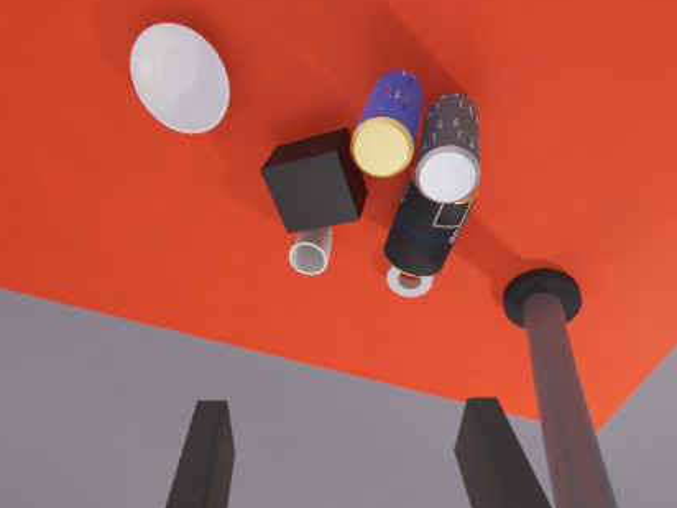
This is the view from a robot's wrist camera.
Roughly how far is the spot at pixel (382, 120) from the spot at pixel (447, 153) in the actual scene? approximately 2 in
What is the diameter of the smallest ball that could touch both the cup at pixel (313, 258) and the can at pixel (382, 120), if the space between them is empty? approximately 6 in
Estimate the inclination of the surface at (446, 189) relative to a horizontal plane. approximately 0°
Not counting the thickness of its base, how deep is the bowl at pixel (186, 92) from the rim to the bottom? approximately 1 in
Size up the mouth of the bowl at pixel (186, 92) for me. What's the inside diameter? approximately 4 in
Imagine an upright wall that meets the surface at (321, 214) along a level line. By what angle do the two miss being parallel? approximately 90°
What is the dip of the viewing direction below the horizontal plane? approximately 53°
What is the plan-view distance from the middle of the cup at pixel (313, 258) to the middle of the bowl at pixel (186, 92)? approximately 9 in
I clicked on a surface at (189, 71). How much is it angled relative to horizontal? approximately 0°
